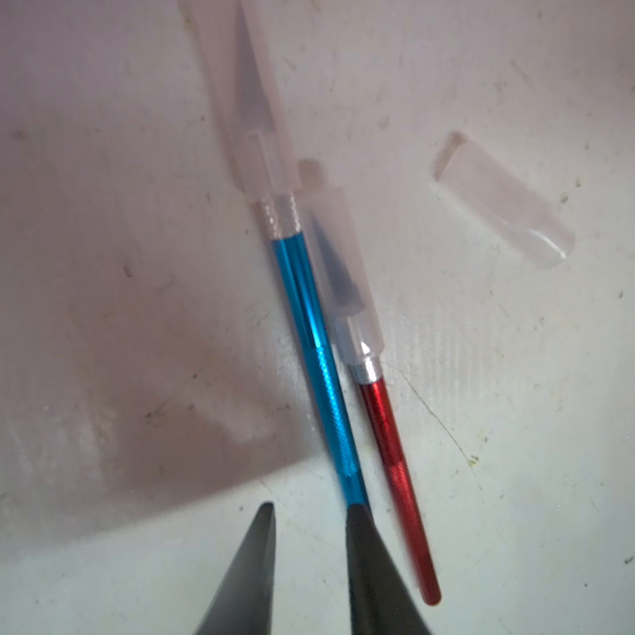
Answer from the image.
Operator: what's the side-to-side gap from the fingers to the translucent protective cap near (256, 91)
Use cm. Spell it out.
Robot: Left by one centimetre.
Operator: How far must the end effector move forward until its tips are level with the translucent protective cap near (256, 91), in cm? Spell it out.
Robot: Three centimetres.
